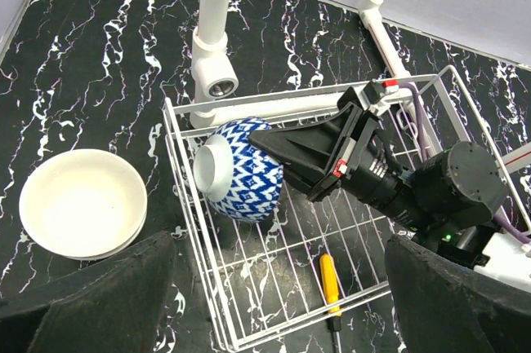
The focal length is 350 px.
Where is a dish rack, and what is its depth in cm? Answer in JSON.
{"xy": [256, 258], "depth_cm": 46.5}
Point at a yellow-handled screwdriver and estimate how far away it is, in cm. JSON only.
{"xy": [330, 283], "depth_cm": 46.8}
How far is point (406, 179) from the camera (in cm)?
36.2
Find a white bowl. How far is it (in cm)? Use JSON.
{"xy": [82, 200], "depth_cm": 39.5}
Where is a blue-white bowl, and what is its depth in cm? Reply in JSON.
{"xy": [238, 174], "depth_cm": 33.8}
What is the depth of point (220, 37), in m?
0.341
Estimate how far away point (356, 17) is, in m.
0.670
